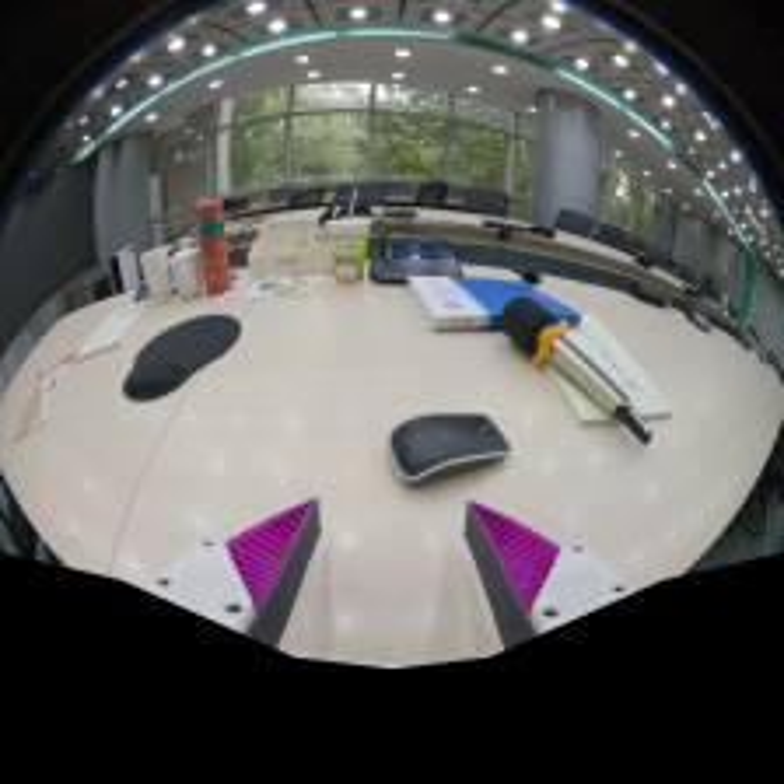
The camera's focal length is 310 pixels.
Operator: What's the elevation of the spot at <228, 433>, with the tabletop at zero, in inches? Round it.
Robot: 0 inches
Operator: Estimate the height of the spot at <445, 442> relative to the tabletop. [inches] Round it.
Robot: 1 inch
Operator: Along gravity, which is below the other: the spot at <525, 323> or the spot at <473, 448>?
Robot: The spot at <473, 448>
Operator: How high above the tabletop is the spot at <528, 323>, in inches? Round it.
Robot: 2 inches
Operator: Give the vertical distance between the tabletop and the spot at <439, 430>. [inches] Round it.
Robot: 1 inch
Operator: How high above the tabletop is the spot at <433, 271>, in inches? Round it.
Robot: 1 inch
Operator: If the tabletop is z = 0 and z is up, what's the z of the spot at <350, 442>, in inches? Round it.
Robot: 0 inches
